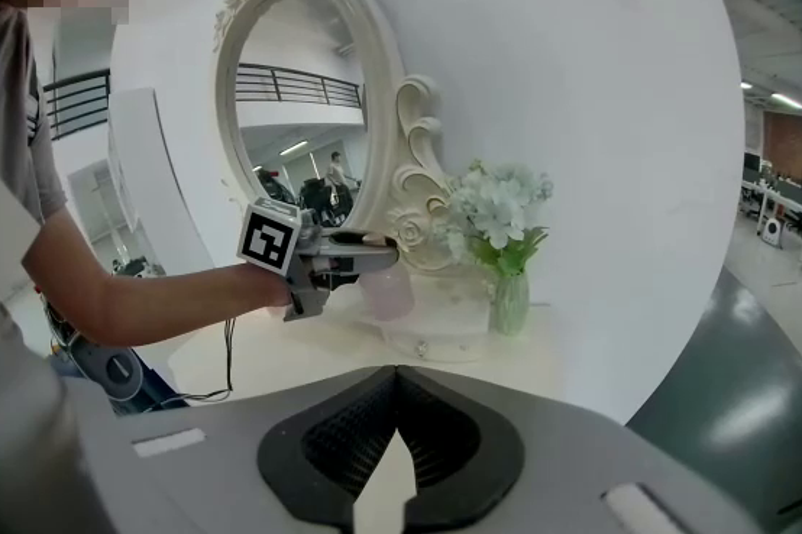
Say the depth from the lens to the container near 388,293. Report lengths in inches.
11.6 in
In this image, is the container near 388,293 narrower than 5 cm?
no
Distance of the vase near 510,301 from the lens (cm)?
30.9 cm
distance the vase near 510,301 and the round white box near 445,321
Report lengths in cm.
10.5 cm
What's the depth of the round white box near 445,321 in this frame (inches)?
12.8 in
